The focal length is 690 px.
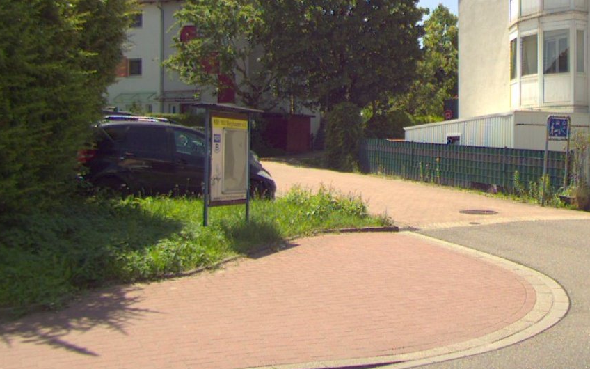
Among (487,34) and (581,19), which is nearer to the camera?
(581,19)

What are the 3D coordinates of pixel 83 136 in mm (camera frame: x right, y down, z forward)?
(-2914, -652, 10078)

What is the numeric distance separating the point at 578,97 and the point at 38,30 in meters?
16.5

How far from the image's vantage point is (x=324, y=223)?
10913 mm

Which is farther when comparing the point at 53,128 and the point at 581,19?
the point at 581,19

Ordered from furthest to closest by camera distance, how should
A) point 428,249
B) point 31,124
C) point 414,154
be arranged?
point 414,154 > point 428,249 > point 31,124

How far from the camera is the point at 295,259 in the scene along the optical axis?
841 centimetres

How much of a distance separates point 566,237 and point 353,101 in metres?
17.8

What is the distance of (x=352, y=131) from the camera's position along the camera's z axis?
26.8 metres

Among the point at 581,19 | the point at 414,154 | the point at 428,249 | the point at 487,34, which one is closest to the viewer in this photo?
the point at 428,249

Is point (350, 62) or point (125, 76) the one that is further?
point (125, 76)

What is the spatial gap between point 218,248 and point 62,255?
1933 mm

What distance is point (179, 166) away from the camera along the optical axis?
13.0 m

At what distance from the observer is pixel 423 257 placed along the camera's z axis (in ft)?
28.4

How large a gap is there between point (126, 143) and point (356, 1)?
17.3 m

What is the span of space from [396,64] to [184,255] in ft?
77.3

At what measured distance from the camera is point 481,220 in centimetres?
1183

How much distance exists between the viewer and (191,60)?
34.7 meters

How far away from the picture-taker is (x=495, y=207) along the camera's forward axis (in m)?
13.6

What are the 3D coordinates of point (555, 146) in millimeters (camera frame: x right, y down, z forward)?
(6364, -870, 16030)

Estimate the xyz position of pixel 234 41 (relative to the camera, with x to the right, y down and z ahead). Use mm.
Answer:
(-2771, -6449, 32419)

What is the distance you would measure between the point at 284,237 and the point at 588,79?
1373cm

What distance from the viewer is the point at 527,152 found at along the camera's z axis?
1703 cm
